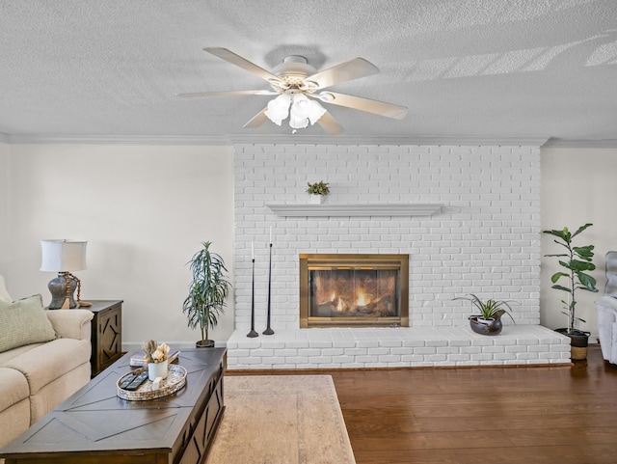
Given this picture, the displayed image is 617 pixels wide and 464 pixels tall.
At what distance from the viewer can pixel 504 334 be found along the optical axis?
3932mm

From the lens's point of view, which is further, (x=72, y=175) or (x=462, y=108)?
(x=72, y=175)

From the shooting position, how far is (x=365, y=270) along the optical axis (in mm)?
4289

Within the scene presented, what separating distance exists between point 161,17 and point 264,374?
112 inches

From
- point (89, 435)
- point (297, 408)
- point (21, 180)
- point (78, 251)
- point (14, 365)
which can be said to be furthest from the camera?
point (21, 180)

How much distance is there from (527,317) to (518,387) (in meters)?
1.22

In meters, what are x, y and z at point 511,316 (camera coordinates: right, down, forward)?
(2.13, 0.89, 4.21)

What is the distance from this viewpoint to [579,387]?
323 cm

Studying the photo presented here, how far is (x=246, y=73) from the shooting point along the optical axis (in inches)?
97.0

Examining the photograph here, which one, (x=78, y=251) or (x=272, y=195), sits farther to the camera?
(x=272, y=195)

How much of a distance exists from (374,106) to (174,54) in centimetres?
114

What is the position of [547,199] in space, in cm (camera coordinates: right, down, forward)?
(260, -36, 437)

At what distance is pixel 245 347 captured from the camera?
12.1ft

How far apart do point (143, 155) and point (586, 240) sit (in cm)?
484

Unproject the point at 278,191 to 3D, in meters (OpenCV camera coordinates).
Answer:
(-0.32, -0.42, 4.19)

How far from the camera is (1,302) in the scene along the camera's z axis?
2.76 metres

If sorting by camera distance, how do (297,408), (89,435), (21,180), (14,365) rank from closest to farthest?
(89,435) → (14,365) → (297,408) → (21,180)

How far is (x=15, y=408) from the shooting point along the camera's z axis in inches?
87.5

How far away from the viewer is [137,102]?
3.06 m

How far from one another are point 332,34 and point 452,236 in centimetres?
286

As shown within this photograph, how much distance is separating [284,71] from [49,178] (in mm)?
3349

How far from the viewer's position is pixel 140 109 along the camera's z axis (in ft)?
10.6
